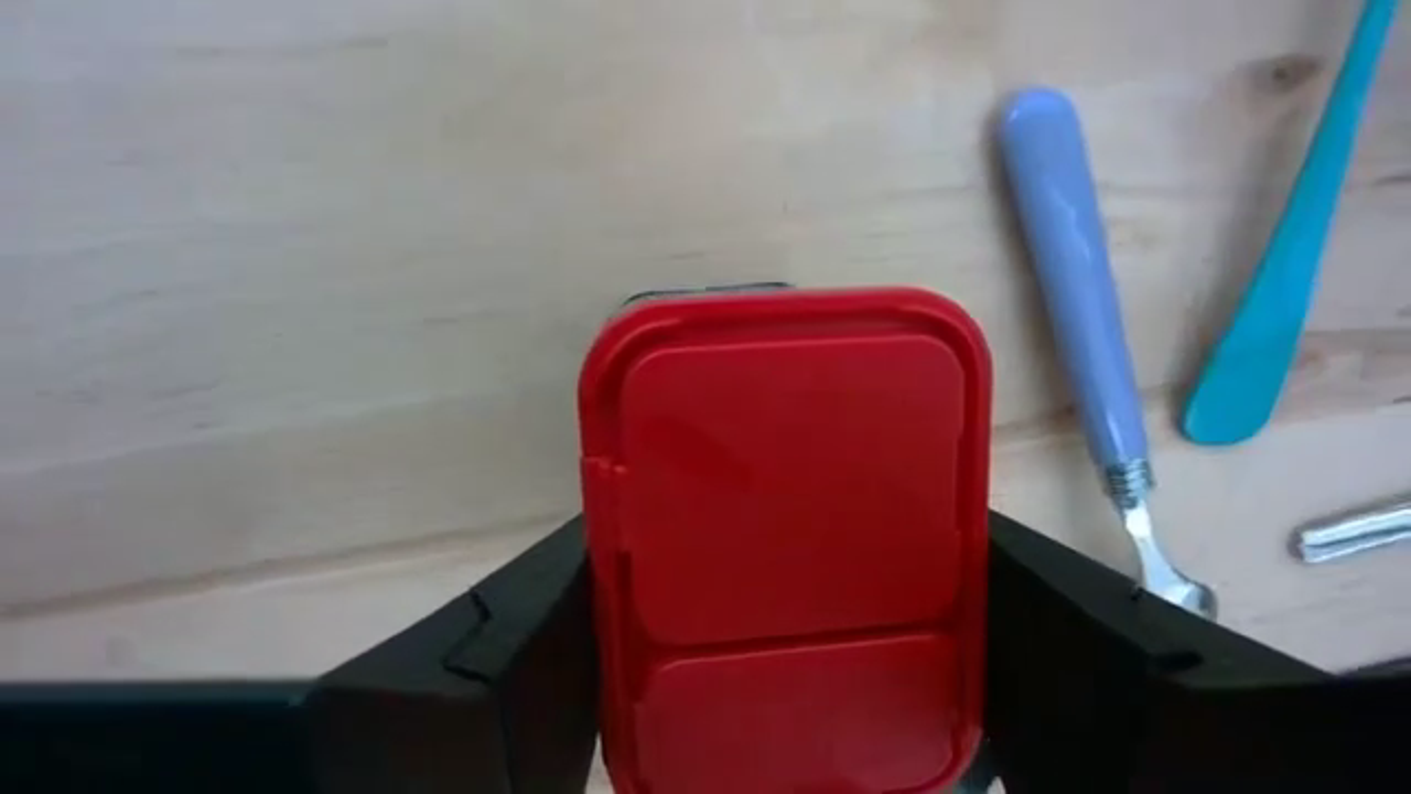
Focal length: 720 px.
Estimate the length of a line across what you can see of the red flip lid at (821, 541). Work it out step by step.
True span ≈ 4.7 cm
Edge pixels: (589, 541), (986, 541)
Span in the image = 986 - 589 = 397 px
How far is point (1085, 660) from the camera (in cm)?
6.8
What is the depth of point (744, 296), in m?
0.078
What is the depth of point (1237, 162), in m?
0.165
